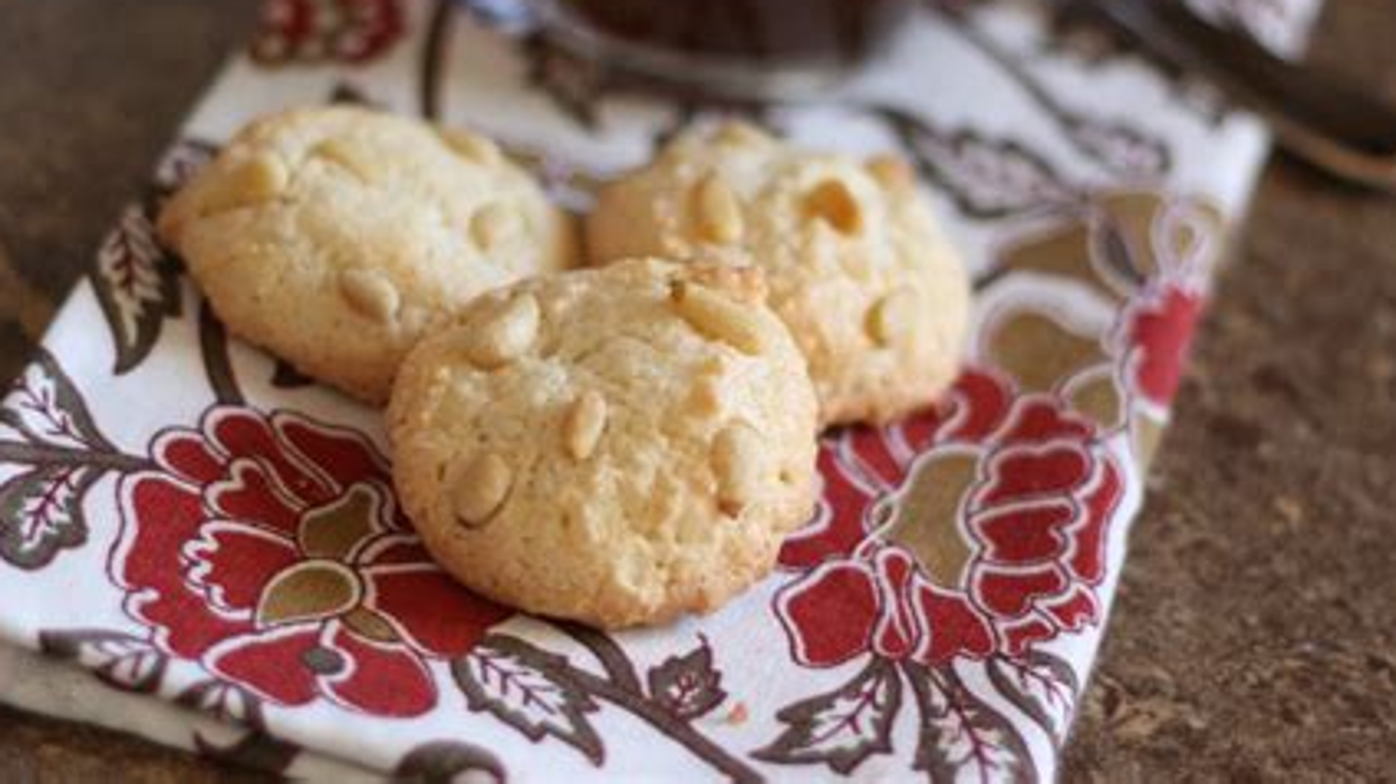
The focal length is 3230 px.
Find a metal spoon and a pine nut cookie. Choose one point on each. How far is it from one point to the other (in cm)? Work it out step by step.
Metal spoon: at (1233, 67), depth ~ 52.4 cm
Pine nut cookie: at (607, 443), depth ~ 39.7 cm
Difference in the image plane ~ 11.2 cm
Depth difference = 52.4 - 39.7 = 12.7 cm
Distance = sqrt(difference in the image plane**2 + depth difference**2) = sqrt(11.2**2 + 12.7**2) = 16.9 cm
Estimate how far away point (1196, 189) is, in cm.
50.2
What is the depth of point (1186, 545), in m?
0.45
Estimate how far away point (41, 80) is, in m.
0.50
